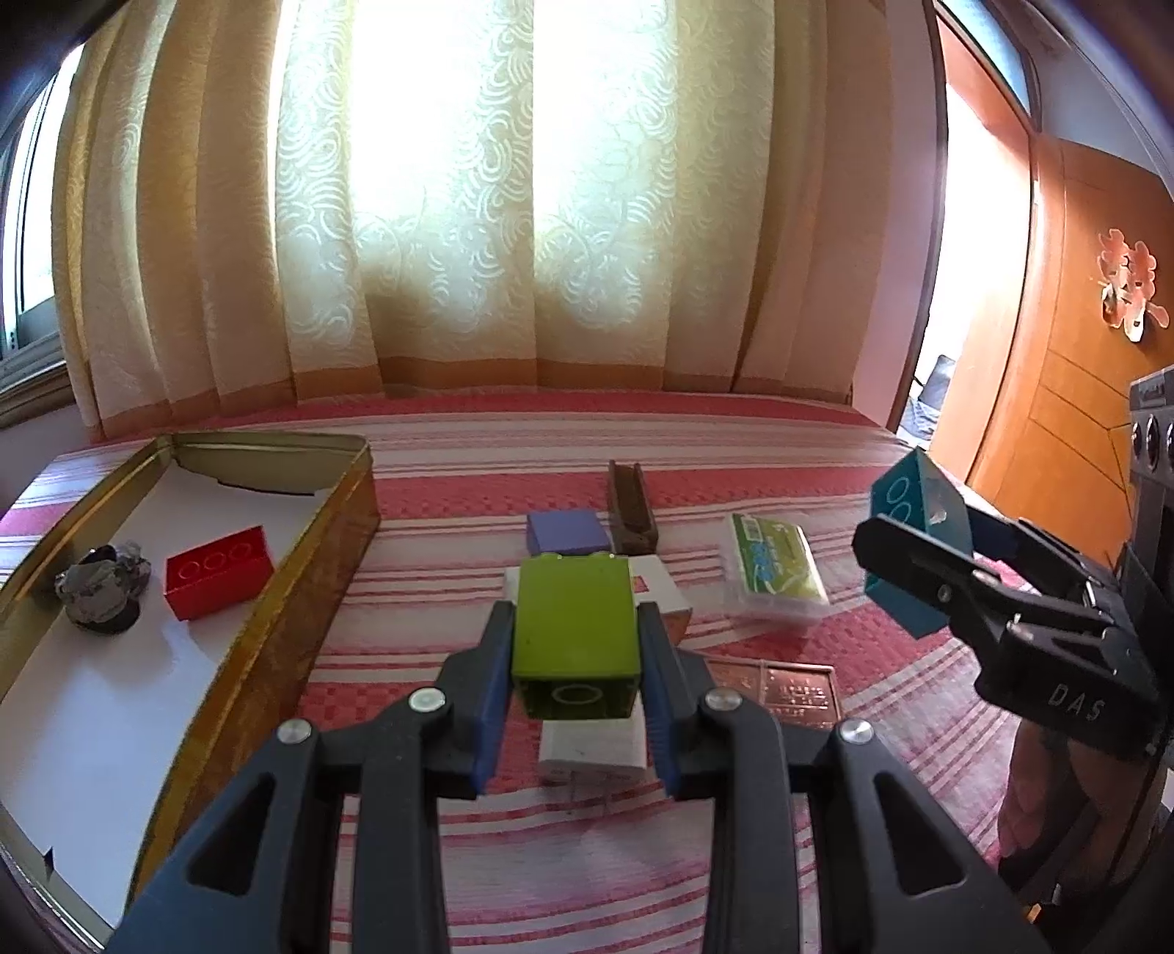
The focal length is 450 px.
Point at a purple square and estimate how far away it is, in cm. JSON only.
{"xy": [552, 531], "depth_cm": 24.1}
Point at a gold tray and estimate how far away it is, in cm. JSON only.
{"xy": [258, 684], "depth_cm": 12.1}
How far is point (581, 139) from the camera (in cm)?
32.8
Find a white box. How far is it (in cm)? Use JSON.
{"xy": [654, 584], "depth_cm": 20.2}
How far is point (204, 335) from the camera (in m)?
0.31
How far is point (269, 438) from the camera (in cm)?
24.0
